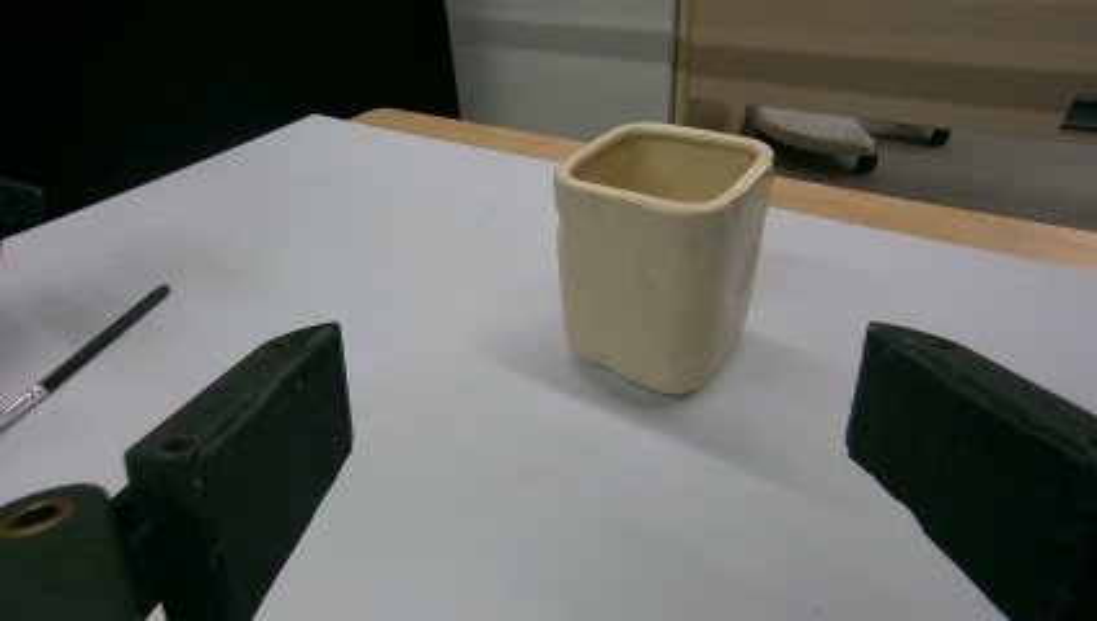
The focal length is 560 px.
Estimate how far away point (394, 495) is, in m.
0.25
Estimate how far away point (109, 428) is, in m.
0.29
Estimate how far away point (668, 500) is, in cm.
23.4
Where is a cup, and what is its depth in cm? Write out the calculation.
Position in the image: (661, 169)
Opposite edges: (629, 379), (671, 126)
Apparent size = √((671 - 629)² + (379 - 126)²) = 256 px
True size ≈ 12.5 cm
Distance = focal length × true size / apparent size = 560 × 12.5 / 256 = 27.3 cm
